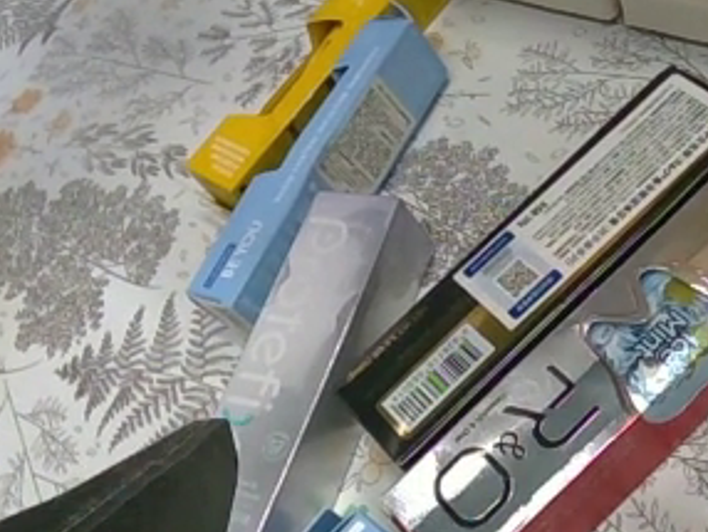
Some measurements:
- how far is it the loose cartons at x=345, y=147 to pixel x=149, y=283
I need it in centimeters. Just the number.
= 12.9
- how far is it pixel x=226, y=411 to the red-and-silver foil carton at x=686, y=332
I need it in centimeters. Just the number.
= 17.9
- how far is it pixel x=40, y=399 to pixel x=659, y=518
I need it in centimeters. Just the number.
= 30.8
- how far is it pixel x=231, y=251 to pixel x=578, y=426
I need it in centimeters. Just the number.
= 18.3
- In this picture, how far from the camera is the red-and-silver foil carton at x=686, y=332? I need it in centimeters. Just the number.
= 31.1
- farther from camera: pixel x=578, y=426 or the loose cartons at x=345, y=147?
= loose cartons at x=345, y=147
